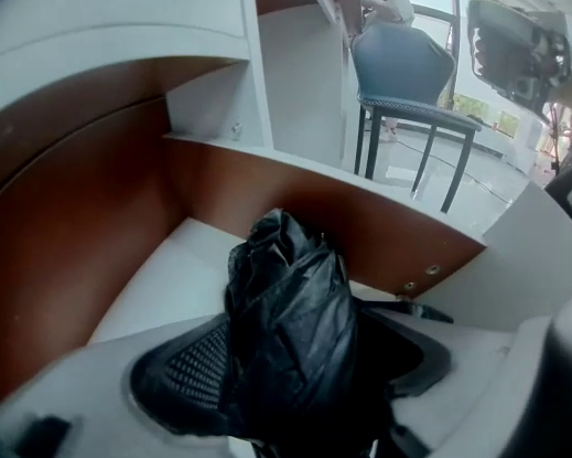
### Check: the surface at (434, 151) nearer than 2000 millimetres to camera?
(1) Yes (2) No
1

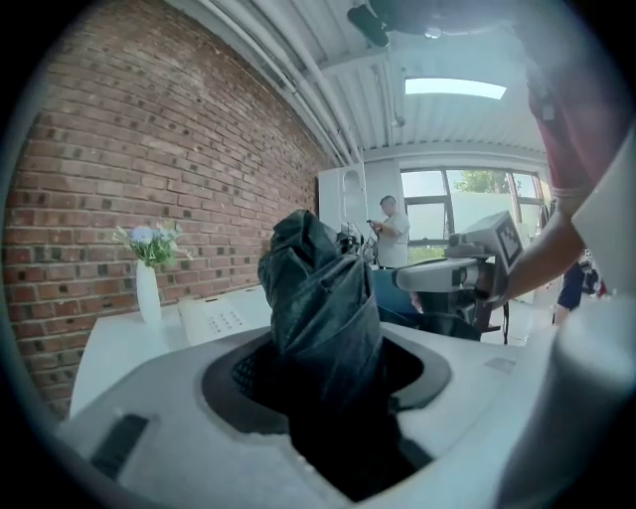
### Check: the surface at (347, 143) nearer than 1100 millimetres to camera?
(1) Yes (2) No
2

